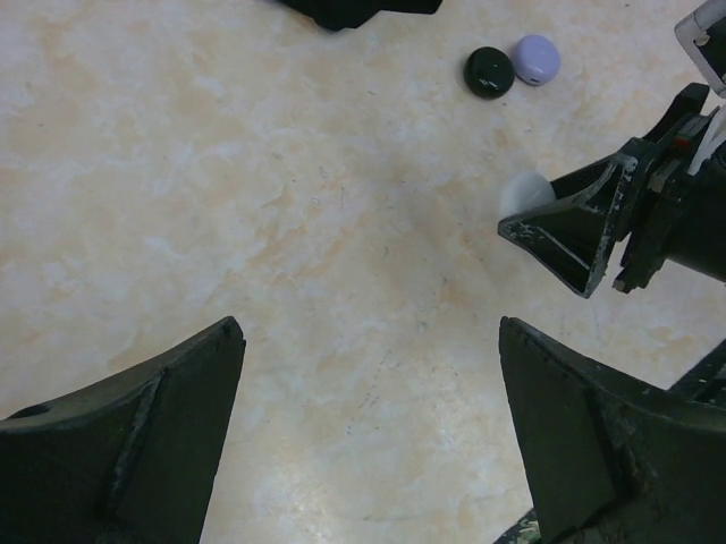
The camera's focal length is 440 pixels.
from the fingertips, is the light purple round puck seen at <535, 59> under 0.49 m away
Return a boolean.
true
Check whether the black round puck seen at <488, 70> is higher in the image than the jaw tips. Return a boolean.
True.
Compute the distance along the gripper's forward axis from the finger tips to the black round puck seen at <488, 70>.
Around 31.9 cm to go.
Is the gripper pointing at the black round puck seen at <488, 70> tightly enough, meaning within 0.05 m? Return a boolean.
false
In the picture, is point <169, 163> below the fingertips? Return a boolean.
False.
